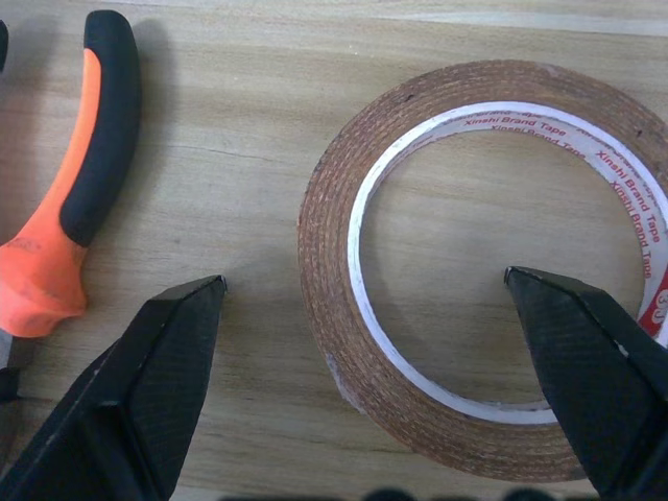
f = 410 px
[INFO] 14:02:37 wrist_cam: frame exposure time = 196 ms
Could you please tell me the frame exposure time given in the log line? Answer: 196 ms
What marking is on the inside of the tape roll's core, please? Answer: Repeated red lettering reading "Xinshi Brand Tape"
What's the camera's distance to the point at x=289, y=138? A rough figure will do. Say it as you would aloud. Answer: Twelve centimetres
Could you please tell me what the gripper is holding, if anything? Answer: The gripper isn't holding anything; its black fingers are open.
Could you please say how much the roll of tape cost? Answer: I'm sorry, but I can't tell the roll's price from this photo.
